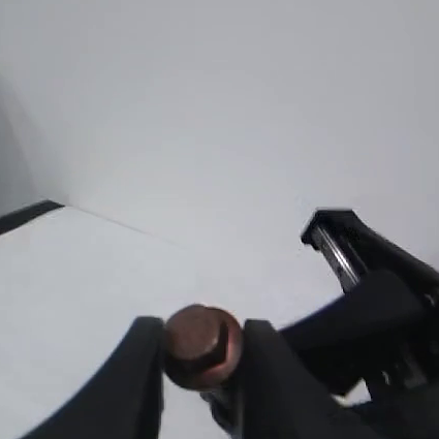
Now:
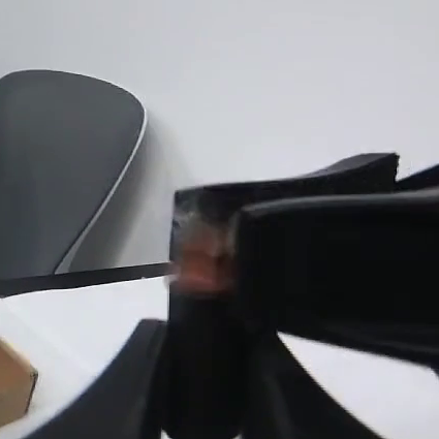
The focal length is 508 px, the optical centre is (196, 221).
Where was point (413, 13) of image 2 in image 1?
out of view
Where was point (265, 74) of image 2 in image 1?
out of view
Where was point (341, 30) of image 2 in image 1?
out of view
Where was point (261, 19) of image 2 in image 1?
out of view
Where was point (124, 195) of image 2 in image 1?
out of view
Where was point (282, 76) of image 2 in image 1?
out of view
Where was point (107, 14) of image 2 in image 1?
out of view
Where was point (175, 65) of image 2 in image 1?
out of view
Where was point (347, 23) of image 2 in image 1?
out of view
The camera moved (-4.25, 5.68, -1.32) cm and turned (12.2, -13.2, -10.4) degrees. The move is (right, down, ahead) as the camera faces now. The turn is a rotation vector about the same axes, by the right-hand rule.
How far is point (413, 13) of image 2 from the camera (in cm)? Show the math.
In image 1: out of view, so can't triangulate
Estimated depth: about 63.0 cm
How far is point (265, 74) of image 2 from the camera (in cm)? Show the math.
In image 1: out of view, so can't triangulate
Estimated depth: about 78.4 cm
